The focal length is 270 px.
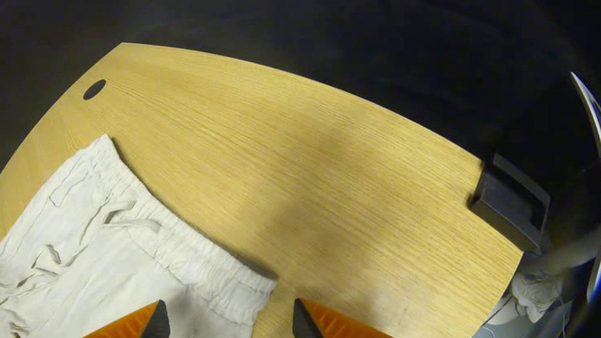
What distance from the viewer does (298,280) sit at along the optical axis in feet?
0.573

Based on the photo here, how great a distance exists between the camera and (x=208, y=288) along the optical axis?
0.157 m

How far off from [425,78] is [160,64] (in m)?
0.796

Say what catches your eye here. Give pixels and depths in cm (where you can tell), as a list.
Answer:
- dark box [509, 202]
- waist [188, 258]: 17.4 cm
- light wood-grain worktop [319, 172]: 22.4 cm

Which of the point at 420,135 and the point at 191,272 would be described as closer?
the point at 191,272

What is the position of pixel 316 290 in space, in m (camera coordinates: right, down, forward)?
(0.016, 0.096, 0.170)

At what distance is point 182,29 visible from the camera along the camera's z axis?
0.518m

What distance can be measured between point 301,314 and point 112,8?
69.8 centimetres

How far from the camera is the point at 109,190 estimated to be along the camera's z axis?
21.9 cm

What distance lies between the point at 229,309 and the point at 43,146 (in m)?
0.470

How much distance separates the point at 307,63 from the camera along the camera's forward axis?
72.8cm

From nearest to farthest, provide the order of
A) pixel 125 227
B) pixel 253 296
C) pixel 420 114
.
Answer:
pixel 253 296 → pixel 125 227 → pixel 420 114

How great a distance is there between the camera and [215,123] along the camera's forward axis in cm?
26.7

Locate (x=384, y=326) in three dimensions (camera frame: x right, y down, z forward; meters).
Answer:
(0.071, 0.121, 0.151)

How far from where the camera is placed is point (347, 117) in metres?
0.257

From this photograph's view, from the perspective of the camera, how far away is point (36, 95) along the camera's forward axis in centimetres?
32.2

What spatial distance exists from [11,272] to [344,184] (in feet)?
1.483

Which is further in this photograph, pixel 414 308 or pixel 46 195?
pixel 46 195
